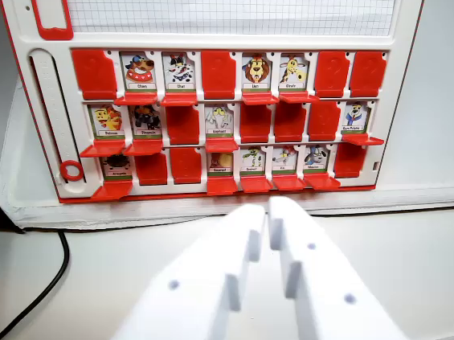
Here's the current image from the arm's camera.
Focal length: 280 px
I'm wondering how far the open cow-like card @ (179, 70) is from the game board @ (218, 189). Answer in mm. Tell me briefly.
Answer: Somewhere around 107 mm.
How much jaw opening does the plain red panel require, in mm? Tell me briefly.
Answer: Looks like 28 mm.
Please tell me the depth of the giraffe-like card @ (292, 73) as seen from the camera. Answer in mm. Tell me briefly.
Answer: Around 239 mm.
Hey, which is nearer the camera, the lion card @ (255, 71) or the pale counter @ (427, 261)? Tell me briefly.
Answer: It's the lion card.
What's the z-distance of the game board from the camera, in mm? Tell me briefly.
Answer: 258 mm.
